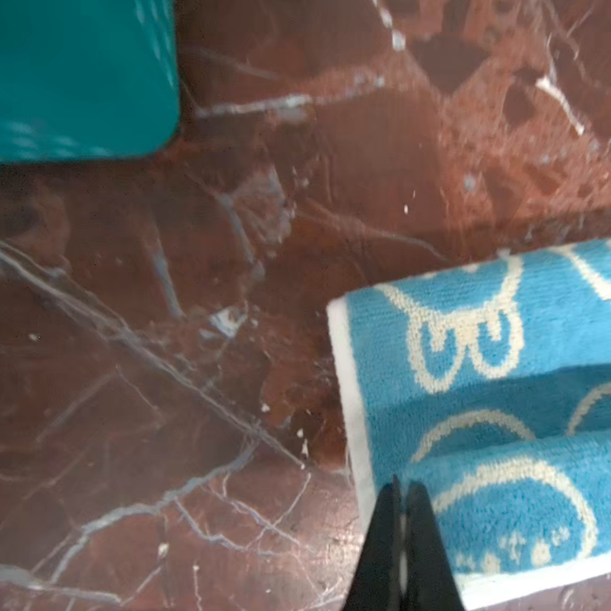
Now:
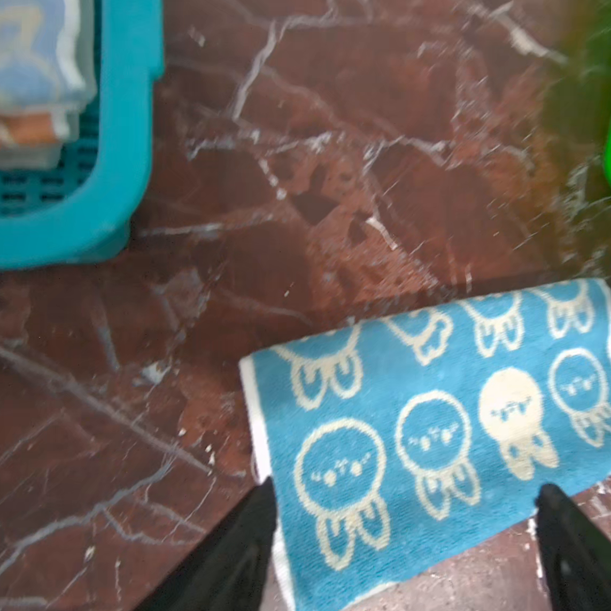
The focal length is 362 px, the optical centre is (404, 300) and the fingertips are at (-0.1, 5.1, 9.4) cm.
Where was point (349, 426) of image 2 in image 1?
[492, 422]
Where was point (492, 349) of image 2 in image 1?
out of view
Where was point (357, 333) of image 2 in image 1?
[517, 273]
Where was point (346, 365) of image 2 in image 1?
[498, 326]
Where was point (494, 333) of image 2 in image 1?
out of view
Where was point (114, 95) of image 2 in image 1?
out of view
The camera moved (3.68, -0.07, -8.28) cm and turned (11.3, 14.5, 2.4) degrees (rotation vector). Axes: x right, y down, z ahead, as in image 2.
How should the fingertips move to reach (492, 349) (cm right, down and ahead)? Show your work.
Same point in image 1: out of view, so can't triangulate
Depth: about 24.7 cm
Right of the camera = (x - centre x) * depth / focal length = (492 - 404) * 24.7 / 362 = 6.0 cm
Down from the camera = (y - centre y) * depth / focal length = (349 - 300) * 24.7 / 362 = 3.3 cm
From the fingertips = (right, down, depth) - fingertips = (6.0, 3.3, 24.7) - (-0.1, 5.1, 9.4) = (6.1, -1.8, 15.3) cm
Between the fingers? no
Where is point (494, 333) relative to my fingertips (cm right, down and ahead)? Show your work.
Same point in image 1: out of view, so can't triangulate
Depth: about 24.7 cm
Right of the camera = (x - centre x) * depth / focal length = (494 - 404) * 24.7 / 362 = 6.1 cm
Down from the camera = (y - centre y) * depth / focal length = (333 - 300) * 24.7 / 362 = 2.3 cm
From the fingertips = (right, down, depth) - fingertips = (6.1, 2.3, 24.7) - (-0.1, 5.1, 9.4) = (6.2, -2.8, 15.3) cm
Between the fingers? no
